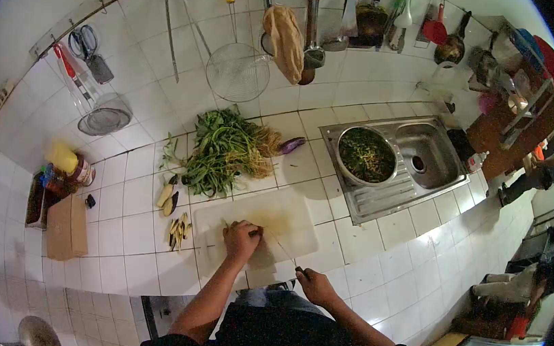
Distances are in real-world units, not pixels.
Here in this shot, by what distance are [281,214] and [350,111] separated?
1.727 feet

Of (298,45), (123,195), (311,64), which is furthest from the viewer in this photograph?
(123,195)

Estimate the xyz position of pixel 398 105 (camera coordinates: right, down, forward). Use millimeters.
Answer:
(559, -313, 813)

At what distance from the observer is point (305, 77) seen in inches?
25.27

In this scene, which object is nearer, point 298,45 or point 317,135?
point 298,45

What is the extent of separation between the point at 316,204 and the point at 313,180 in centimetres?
8.7

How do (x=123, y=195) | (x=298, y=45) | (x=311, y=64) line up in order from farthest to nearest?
1. (x=123, y=195)
2. (x=311, y=64)
3. (x=298, y=45)

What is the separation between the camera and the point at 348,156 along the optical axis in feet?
2.41

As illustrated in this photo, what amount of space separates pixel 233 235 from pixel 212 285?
0.522 ft

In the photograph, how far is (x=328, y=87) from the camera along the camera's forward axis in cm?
75.4

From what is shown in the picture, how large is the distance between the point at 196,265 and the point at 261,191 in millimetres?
330

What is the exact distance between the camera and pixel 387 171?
2.327 ft

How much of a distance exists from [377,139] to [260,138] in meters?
0.44

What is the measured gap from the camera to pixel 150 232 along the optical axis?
2.056ft

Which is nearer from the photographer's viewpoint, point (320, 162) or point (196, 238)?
point (196, 238)

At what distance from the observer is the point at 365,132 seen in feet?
2.44

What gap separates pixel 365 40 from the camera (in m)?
0.53

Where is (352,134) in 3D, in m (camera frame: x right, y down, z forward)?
(0.290, -0.147, 0.757)

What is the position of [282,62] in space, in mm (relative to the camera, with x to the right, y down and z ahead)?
(17, -271, 468)

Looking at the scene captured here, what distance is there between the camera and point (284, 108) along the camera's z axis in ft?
2.63

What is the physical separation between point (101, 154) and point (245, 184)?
744mm

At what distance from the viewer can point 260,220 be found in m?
0.66

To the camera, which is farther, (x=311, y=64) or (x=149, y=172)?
(x=149, y=172)
